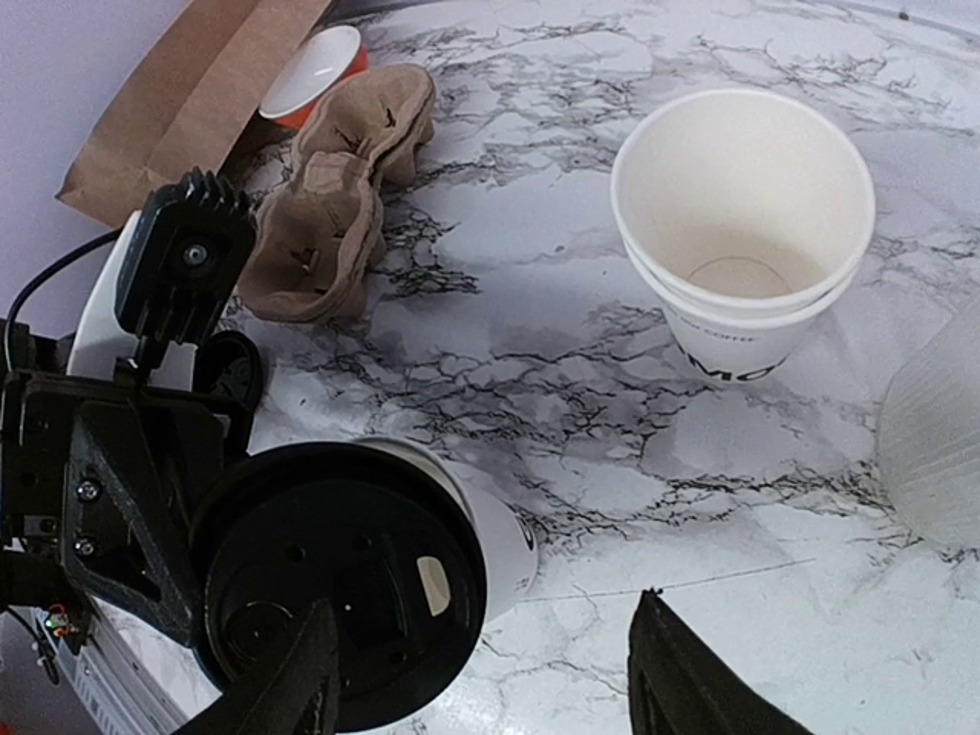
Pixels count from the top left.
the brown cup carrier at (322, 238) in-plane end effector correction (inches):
left 4.5; up 0.3
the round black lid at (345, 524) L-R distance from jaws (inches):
left 1.3
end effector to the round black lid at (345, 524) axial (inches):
1.3
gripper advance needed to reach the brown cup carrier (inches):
12.3
